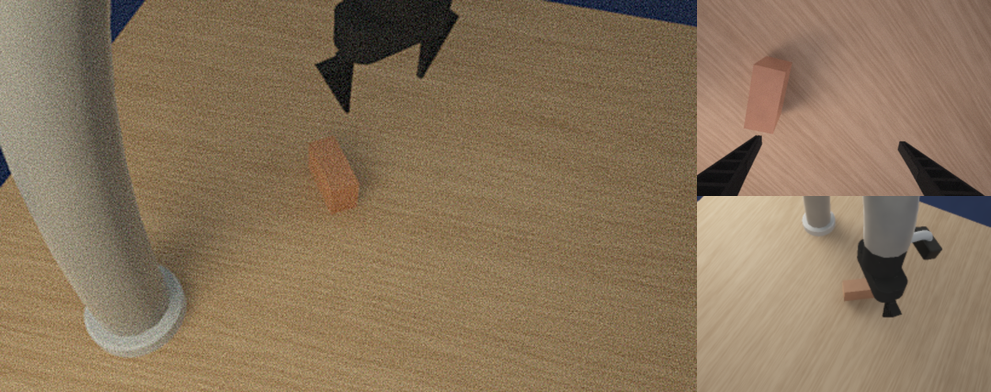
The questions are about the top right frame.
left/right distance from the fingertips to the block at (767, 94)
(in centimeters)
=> left: 6.2
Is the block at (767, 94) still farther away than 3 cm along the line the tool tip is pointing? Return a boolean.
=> True
